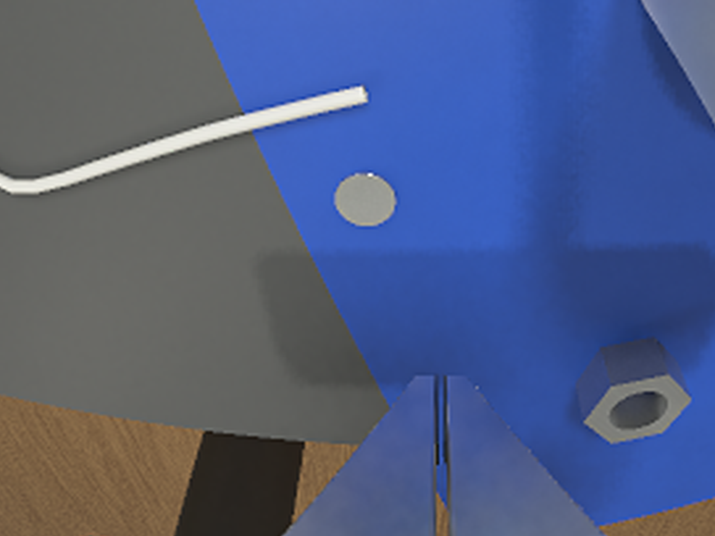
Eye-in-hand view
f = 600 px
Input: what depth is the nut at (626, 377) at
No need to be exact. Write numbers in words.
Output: Twenty centimetres.
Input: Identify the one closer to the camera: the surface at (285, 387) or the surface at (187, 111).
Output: The surface at (187, 111).
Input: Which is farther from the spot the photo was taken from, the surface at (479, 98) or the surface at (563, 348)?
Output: The surface at (563, 348).
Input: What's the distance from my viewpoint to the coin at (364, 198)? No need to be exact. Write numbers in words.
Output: Eighteen centimetres.
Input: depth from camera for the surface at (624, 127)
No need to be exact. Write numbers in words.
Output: Sixteen centimetres.
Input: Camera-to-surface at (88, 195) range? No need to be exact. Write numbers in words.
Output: Twenty centimetres.
